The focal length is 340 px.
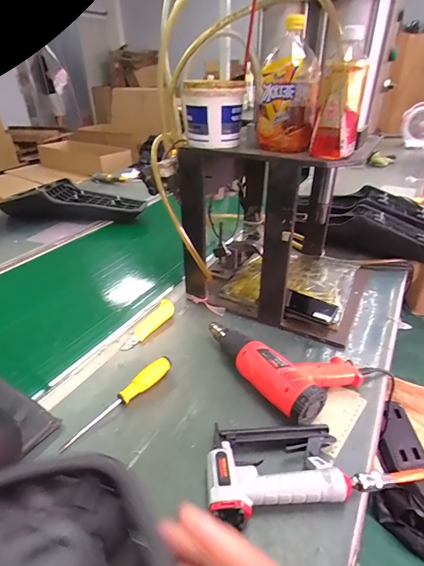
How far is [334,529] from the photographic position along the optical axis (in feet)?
1.461

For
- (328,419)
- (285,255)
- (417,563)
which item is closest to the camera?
(328,419)

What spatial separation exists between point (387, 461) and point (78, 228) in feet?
4.698

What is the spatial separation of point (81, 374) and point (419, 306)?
2051mm

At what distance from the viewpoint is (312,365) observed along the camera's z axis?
2.073 feet

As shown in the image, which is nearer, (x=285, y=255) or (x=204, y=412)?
(x=204, y=412)

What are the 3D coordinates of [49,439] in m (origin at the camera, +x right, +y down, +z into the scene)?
(-0.261, 0.251, 0.554)

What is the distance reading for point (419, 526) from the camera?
3.537ft

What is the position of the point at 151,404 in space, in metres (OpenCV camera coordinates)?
(-0.108, 0.217, 0.617)

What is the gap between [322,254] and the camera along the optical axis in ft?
3.475

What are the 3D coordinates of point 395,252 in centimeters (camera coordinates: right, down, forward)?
(56.7, -9.5, 106.5)

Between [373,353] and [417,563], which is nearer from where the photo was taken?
[373,353]

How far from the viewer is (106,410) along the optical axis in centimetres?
60.6

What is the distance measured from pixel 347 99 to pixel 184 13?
1547mm

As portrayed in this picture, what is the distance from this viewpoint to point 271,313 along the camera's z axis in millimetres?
793

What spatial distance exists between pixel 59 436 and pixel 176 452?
0.630 feet

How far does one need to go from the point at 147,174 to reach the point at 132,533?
2.206 ft

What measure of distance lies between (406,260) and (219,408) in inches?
30.62

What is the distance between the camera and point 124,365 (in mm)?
710

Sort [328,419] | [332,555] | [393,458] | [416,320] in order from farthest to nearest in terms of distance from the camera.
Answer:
[416,320] > [393,458] > [328,419] > [332,555]

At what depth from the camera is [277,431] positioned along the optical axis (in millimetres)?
532

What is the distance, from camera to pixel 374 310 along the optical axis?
828mm

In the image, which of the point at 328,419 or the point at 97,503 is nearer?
the point at 97,503
